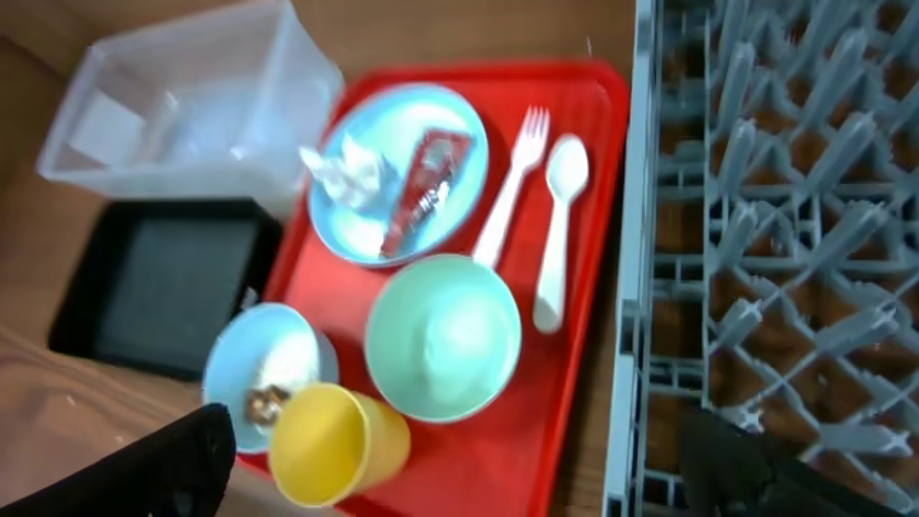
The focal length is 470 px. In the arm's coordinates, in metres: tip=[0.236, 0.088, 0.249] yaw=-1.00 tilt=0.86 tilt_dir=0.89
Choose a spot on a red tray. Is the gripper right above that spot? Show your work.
Red tray: pixel (483, 461)
Going straight down, the gripper lands at: (583, 436)
Offset right in the image ≈ -0.073 m
Offset up in the image ≈ -0.017 m
Image right, in the arm's axes = (cos(yaw), sin(yaw)) = (cos(-1.00), sin(-1.00)) = (0.540, -0.841)
Image up, in the arm's axes = (-sin(yaw), cos(yaw)) = (0.841, 0.540)
Move = offset right × image right + offset up × image up = -0.073 × (0.540, -0.841) + (-0.017) × (0.841, 0.540) = (-0.054, 0.052) m
New position = tip + move = (0.236, 0.088) + (-0.054, 0.052) = (0.182, 0.140) m
Distance to move = √((-0.054)² + 0.052²) = 0.075 m
Lined up (within 0.02 m)? 0.075 ≥ 0.02, so no
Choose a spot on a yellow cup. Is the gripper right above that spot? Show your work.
Yellow cup: pixel (339, 437)
Going straight down, the gripper lands at: (583, 436)
Offset right in the image ≈ -0.168 m
Offset up in the image ≈ -0.002 m
Image right, in the arm's axes = (cos(yaw), sin(yaw)) = (cos(-1.00), sin(-1.00)) = (0.540, -0.841)
Image up, in the arm's axes = (-sin(yaw), cos(yaw)) = (0.841, 0.540)
Move = offset right × image right + offset up × image up = -0.168 × (0.540, -0.841) + (-0.002) × (0.841, 0.540) = (-0.092, 0.140) m
New position = tip + move = (0.236, 0.088) + (-0.092, 0.140) = (0.144, 0.228) m
Distance to move = √((-0.092)² + 0.140²) = 0.168 m
Lined up (within 0.02 m)? 0.168 ≥ 0.02, so no
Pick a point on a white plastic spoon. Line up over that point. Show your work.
White plastic spoon: pixel (566, 170)
Going straight down, the gripper lands at: (583, 436)
Offset right in the image ≈ 0.007 m (measured parallel to the ground, though from here the point appears left of the landing spot)
Offset up in the image ≈ 0.205 m
Image right, in the arm's axes = (cos(yaw), sin(yaw)) = (cos(-1.00), sin(-1.00)) = (0.540, -0.841)
Image up, in the arm's axes = (-sin(yaw), cos(yaw)) = (0.841, 0.540)
Move = offset right × image right + offset up × image up = 0.007 × (0.540, -0.841) + 0.205 × (0.841, 0.540) = (0.176, 0.105) m
New position = tip + move = (0.236, 0.088) + (0.176, 0.105) = (0.412, 0.193) m
Distance to move = √(0.176² + 0.105²) = 0.205 m
Lined up already (within 0.02 m)? 0.205 ≥ 0.02, so no
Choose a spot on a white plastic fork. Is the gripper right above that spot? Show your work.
White plastic fork: pixel (527, 152)
Going straight down, the gripper lands at: (583, 436)
Offset right in the image ≈ -0.025 m
Offset up in the image ≈ 0.230 m
Image right, in the arm's axes = (cos(yaw), sin(yaw)) = (cos(-1.00), sin(-1.00)) = (0.540, -0.841)
Image up, in the arm's axes = (-sin(yaw), cos(yaw)) = (0.841, 0.540)
Move = offset right × image right + offset up × image up = -0.025 × (0.540, -0.841) + 0.230 × (0.841, 0.540) = (0.180, 0.145) m
New position = tip + move = (0.236, 0.088) + (0.180, 0.145) = (0.416, 0.233) m
Distance to move = √(0.180² + 0.145²) = 0.231 m
Lined up (within 0.02 m)? 0.231 ≥ 0.02, so no
